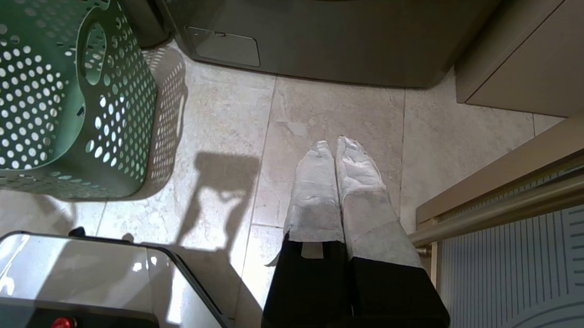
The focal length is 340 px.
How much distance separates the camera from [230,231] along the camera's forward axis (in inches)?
30.01

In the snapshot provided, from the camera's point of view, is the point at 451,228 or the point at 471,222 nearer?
the point at 471,222

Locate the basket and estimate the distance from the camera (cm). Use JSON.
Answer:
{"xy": [26, 93], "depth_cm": 73.4}

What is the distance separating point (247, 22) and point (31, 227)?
647 mm

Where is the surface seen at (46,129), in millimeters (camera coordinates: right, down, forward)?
(-550, -77, 784)

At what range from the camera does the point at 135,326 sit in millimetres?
478

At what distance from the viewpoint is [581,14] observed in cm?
53.0

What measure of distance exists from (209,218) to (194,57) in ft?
1.320

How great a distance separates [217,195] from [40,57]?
0.487 m

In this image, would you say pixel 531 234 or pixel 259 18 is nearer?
pixel 531 234

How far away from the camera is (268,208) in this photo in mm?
777

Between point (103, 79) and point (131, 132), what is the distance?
5.92 inches

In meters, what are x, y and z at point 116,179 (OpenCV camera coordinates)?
(-0.339, 0.029, 0.673)

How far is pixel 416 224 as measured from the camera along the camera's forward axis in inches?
29.90

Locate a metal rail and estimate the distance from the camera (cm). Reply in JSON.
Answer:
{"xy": [549, 201], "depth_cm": 27.3}

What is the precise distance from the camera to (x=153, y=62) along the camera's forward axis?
2.935 ft

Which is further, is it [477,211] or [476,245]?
[476,245]

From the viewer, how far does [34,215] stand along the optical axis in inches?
30.48

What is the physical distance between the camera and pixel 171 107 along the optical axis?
855 millimetres
